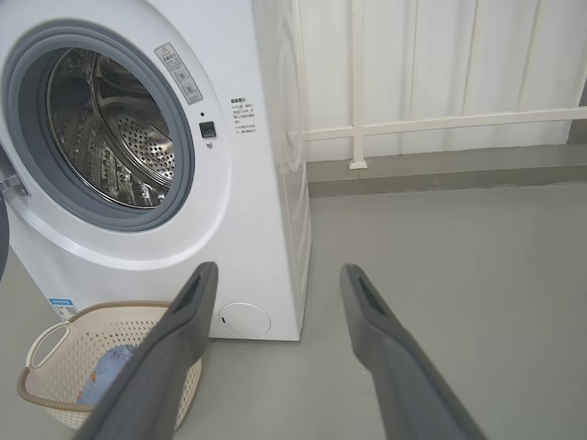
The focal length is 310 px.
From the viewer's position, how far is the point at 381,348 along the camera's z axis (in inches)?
2.96

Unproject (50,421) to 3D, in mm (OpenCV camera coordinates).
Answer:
(-462, 386, 547)

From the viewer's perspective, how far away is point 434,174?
3.908 ft

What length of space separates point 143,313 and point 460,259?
2.562 feet

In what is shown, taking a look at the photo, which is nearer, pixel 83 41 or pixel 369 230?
pixel 83 41

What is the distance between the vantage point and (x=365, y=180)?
4.016 feet

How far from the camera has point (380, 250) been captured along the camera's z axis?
0.922 meters

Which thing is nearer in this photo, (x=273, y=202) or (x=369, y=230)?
(x=273, y=202)

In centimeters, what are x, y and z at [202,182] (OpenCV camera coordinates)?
(-14.6, -6.0, 49.2)

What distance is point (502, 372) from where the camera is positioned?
56.8 cm

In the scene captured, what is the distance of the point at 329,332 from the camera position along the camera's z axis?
0.679 metres

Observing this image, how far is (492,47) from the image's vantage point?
3.568 ft

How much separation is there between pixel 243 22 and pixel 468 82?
1.051 metres

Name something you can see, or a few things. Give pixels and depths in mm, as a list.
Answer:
- low kerb (465, 167): 1197 mm
- light-blue printed clothes (108, 366): 555 mm
- cream basket (55, 372): 541 mm
- white washing machine (250, 208): 487 mm

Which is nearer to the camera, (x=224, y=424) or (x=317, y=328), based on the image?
(x=224, y=424)

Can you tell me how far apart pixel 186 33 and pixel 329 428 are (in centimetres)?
61.4

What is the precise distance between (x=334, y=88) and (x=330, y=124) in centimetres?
13.3

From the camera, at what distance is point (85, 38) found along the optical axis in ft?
1.287
